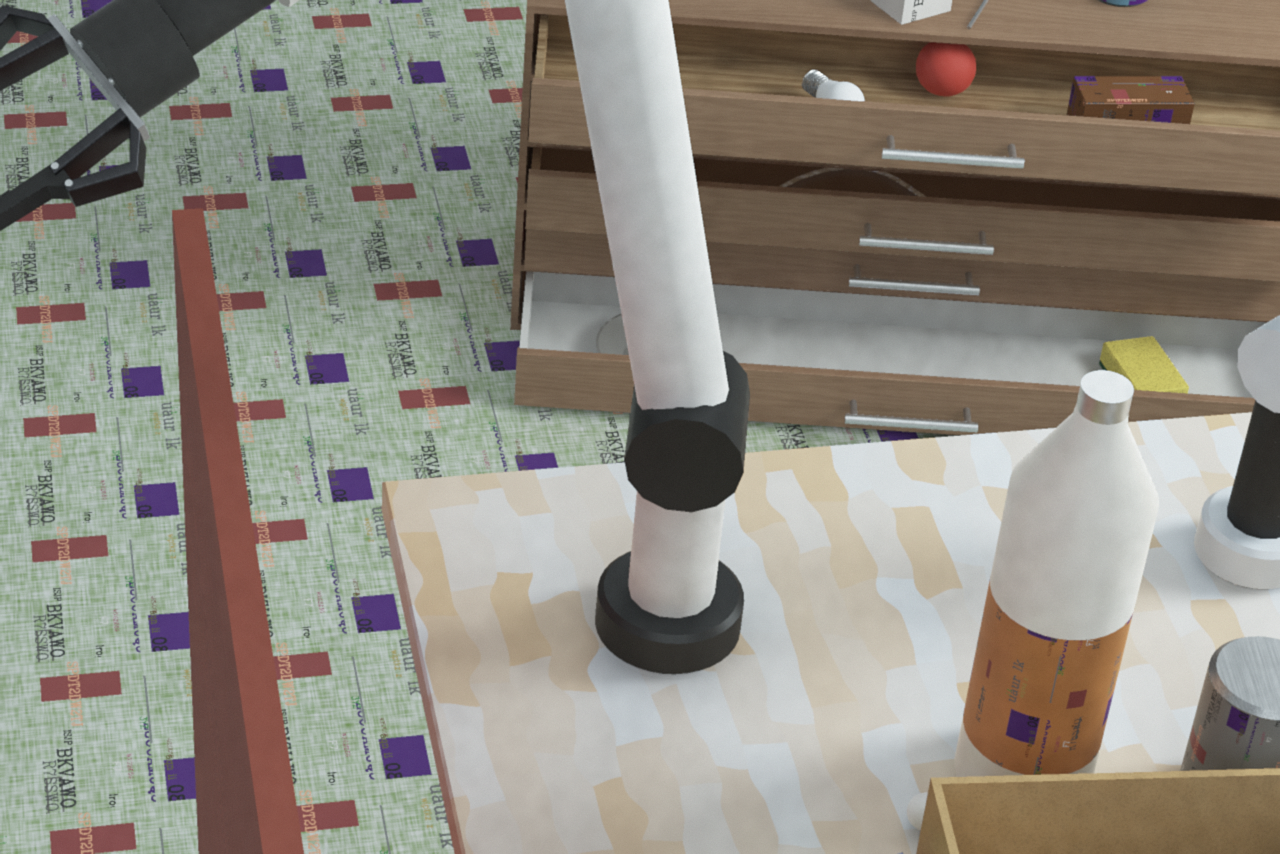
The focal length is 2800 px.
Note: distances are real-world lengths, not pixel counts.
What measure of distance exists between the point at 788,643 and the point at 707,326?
0.273 meters

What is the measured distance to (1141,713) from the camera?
6.033 ft

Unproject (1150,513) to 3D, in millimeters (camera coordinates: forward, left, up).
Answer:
(1627, -296, -50)

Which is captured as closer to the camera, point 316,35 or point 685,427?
point 685,427

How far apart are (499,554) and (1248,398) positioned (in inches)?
56.40

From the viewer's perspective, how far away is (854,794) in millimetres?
1763

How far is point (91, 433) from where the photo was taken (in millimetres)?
3059

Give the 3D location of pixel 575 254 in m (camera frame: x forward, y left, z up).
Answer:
(3.178, 0.073, 0.195)

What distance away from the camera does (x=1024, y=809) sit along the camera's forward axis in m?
1.692

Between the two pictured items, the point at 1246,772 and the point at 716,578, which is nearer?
the point at 1246,772

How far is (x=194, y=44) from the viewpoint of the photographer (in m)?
1.720

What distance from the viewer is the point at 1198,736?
1738 mm

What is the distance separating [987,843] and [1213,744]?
0.153 metres

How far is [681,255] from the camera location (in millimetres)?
1657

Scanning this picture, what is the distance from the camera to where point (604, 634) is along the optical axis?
1.844 metres

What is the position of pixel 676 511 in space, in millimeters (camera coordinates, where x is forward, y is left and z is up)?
(1772, -23, -53)

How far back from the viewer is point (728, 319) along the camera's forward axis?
328.6cm

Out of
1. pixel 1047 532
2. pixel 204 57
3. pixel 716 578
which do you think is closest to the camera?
pixel 1047 532

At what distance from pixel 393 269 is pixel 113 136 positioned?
1639mm

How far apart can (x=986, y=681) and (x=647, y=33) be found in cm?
45.3

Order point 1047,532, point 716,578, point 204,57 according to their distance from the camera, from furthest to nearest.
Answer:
point 204,57
point 716,578
point 1047,532

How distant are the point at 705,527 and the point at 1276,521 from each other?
0.418 m
